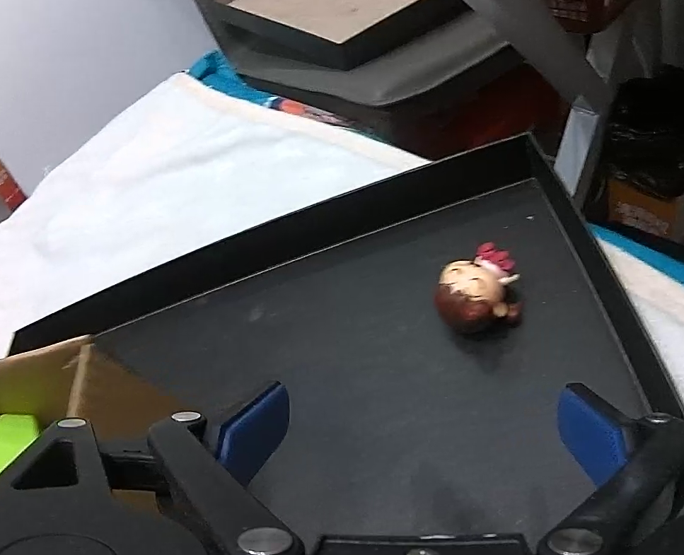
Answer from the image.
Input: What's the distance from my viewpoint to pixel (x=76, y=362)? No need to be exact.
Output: about 23 centimeters
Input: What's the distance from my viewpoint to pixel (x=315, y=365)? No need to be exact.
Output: about 29 centimeters
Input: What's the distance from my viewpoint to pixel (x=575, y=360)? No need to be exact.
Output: about 23 centimeters
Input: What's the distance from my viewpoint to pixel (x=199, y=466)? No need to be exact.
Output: about 8 centimeters
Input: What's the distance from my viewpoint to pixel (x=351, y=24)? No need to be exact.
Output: about 62 centimeters
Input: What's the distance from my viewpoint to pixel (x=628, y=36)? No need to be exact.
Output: about 56 centimeters
